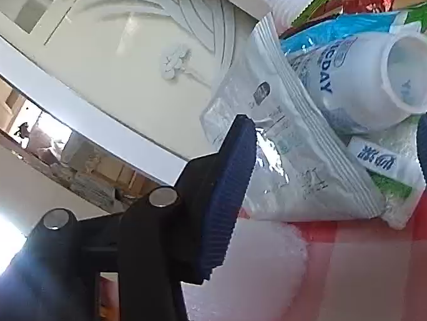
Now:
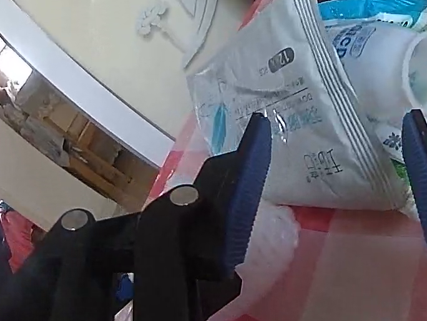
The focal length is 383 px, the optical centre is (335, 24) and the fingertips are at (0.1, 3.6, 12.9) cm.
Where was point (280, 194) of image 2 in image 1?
[283, 212]
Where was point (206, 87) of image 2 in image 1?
[214, 124]
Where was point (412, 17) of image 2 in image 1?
[383, 31]
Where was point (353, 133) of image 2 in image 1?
[330, 151]
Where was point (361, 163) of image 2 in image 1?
[342, 177]
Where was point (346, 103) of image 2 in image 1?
[319, 126]
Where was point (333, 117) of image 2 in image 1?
[310, 140]
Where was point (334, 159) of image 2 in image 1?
[319, 176]
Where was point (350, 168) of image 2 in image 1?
[333, 182]
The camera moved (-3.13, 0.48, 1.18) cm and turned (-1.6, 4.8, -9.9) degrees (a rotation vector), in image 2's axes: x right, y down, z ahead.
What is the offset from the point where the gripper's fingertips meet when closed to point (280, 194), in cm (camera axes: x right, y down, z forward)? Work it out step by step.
Match in image 1: (283, 212)
Lens distortion: too large to triangulate
Depth by eye ≈ 17.4 cm
Right of the camera ≈ -2.7 cm
Down from the camera ≈ 8.3 cm
Offset = (right, down, depth) - fingertips = (-2.7, 8.3, 17.4) - (0.1, 3.6, 12.9) = (-2.8, 4.7, 4.5) cm
Between the fingers? no
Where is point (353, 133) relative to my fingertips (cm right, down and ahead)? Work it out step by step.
Match in image 1: (330, 151)
Lens distortion: small
Corrected for the turn = (330, 151) rotated by (1.6, -4.8, 9.9) degrees = (277, 135)
Shift in x = 277 - 353 = -76 px
Pixels from centre = 277 - 335 = -58 px
Depth = (focal length · move right - pixels from centre · move ahead) / shift = (383 · (-3.13) - (-58) · 1.18) / (-76) = (-1198.79 - (-68.44)) / (-76) = -1130.35 / (-76) = 14.9 cm
Right of the camera = (x - centre x) · depth / focal length = (353 - 335) · 14.9 / 383 = 0.7 cm
Down from the camera = (y - centre y) · depth / focal length = (133 - 24) · 14.9 / 383 = 4.2 cm
Offset = (right, down, depth) - fingertips = (0.7, 4.2, 14.9) - (0.1, 3.6, 12.9) = (0.6, 0.6, 2.0) cm
Between the fingers? no
